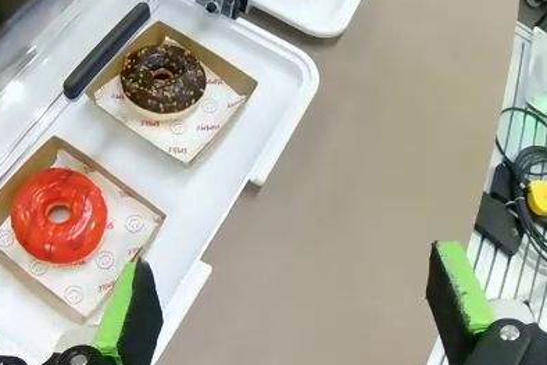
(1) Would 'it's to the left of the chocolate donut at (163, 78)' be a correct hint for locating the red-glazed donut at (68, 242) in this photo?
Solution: yes
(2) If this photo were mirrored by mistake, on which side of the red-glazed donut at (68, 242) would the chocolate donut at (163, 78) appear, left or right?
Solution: left
